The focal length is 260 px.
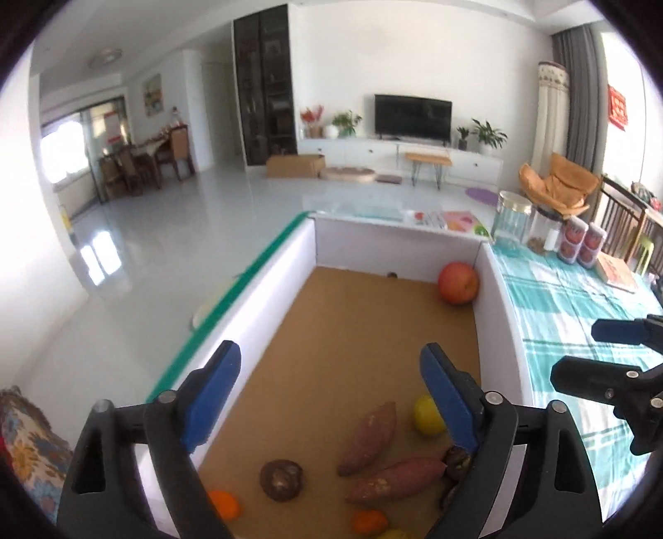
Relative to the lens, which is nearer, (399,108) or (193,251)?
(193,251)

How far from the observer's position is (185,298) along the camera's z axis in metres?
1.280

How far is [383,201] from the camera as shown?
6.779 ft

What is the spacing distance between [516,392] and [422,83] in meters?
2.951

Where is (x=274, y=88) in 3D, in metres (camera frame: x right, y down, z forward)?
(-0.623, -2.179, 2.370)

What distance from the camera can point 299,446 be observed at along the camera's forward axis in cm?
21.4

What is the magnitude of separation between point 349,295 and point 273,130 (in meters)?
3.014

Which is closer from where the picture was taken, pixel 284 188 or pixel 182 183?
pixel 284 188

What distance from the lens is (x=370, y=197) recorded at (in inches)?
84.75

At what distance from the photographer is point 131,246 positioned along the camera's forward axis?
70.85 inches

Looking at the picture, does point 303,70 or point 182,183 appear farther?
point 182,183

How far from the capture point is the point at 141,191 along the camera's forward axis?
3.144 m

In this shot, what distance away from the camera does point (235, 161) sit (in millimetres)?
3743

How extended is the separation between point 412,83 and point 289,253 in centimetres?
280.0

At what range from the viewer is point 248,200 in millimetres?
2287

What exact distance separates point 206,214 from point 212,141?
226.1 cm

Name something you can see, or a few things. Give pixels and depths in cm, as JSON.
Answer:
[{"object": "yellow pear", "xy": [429, 415], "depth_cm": 20.3}, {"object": "red apple", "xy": [458, 285], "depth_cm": 33.5}, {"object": "white box", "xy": [493, 306], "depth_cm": 26.4}]

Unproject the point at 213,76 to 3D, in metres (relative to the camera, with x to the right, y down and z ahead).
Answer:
(-1.858, -3.209, 2.909)
